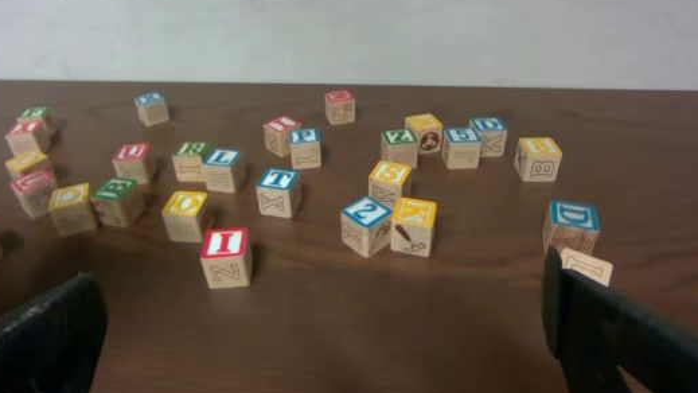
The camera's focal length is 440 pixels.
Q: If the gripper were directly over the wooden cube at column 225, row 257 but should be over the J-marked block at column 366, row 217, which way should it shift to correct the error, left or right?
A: right
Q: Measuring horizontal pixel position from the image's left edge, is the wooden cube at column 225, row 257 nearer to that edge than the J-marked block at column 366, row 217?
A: yes
